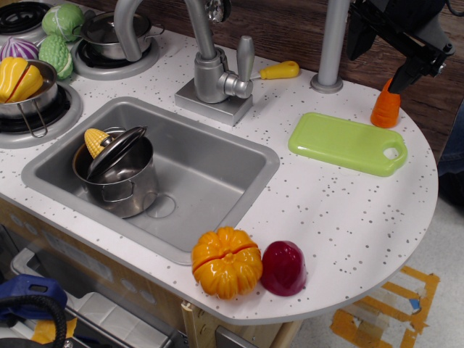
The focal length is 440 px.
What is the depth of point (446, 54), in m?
0.355
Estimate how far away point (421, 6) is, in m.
0.345
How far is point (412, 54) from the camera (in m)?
0.378
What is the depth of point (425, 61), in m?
0.371
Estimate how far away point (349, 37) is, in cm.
42.0
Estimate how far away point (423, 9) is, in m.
0.352
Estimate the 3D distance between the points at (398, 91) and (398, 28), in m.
0.061
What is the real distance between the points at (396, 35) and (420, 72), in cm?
3.9
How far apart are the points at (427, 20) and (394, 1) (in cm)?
3.6
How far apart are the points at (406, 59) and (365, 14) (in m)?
0.057
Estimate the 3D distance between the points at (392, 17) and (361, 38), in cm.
4.9
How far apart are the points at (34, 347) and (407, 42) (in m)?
0.368
